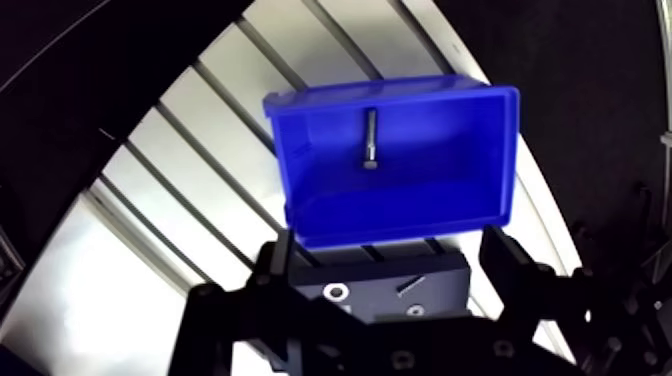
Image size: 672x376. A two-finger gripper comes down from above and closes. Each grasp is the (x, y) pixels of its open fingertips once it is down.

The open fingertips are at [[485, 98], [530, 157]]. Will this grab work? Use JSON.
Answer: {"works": false, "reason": "finger_hits_object"}

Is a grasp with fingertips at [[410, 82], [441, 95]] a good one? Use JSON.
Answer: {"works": false, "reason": "too_narrow"}

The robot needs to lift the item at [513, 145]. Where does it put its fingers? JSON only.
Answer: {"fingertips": [[390, 61], [405, 119]]}

